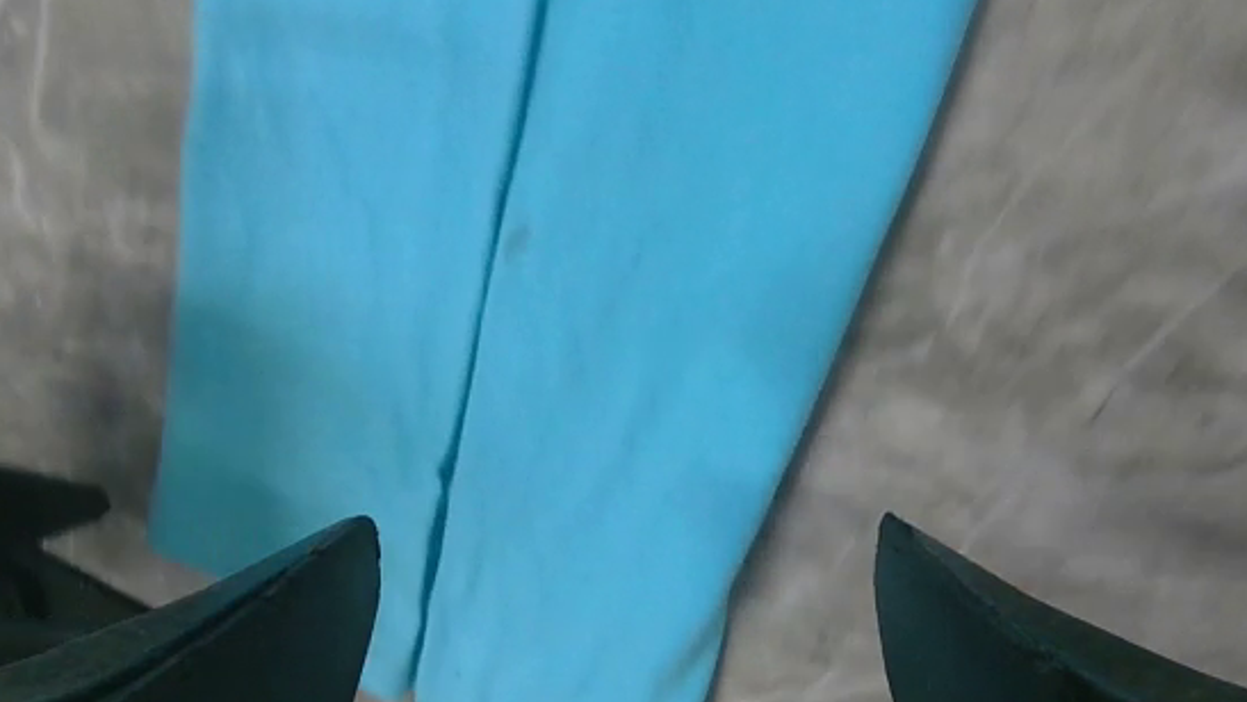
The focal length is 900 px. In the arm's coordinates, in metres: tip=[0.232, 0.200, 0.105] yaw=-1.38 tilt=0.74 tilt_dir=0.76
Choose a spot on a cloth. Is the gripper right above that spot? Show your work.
Cloth: at (591, 299)
Spot straight below the gripper: (774, 431)
Error right in the picture ≈ -0.053 m
Error up in the picture ≈ 0.028 m
Picture right, in the arm's axes = (cos(yaw), sin(yaw)) = (cos(-1.38), sin(-1.38)) = (0.190, -0.982)
Picture up, in the arm's axes = (-sin(yaw), cos(yaw)) = (0.982, 0.190)
Move = error right * picture right + error up * picture up = -0.053 * (0.190, -0.982) + 0.028 * (0.982, 0.190) = (0.017, 0.057) m
Goal = tip + move = (0.232, 0.200) + (0.017, 0.057) = (0.249, 0.257) m
Distance to move = sqrt(0.017^2 + 0.057^2) = 0.059 m
Lined up (within 0.02 m)? 0.059 >= 0.02, so no
